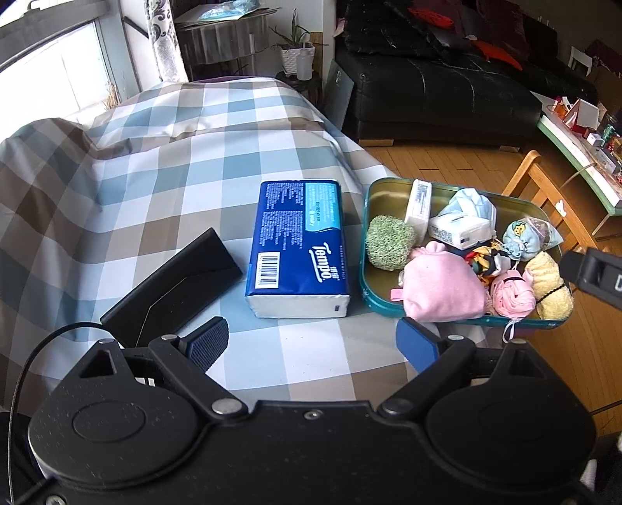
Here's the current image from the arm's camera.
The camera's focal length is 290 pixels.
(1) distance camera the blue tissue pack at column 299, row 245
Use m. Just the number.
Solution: 0.286
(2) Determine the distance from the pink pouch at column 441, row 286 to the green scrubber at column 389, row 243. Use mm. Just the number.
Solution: 87
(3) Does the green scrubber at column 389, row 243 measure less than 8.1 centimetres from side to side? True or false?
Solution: True
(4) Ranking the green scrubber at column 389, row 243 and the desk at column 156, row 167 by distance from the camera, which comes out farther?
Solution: desk
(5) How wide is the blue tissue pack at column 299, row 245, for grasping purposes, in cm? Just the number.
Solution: 9.3
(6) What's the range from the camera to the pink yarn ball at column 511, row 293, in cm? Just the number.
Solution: 25.6
